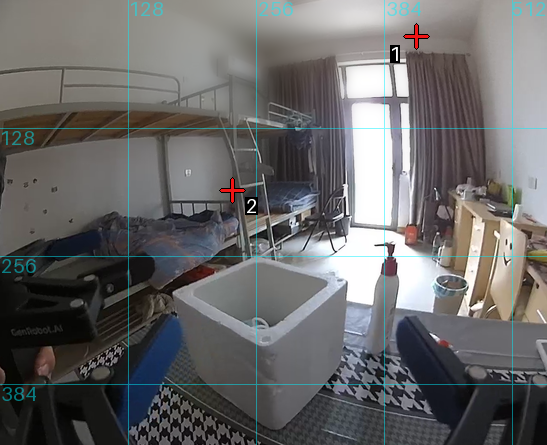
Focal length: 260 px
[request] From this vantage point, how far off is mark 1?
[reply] Approximately 273 cm
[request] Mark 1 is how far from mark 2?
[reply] Approximately 370 cm
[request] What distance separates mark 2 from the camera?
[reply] Approximately 373 cm
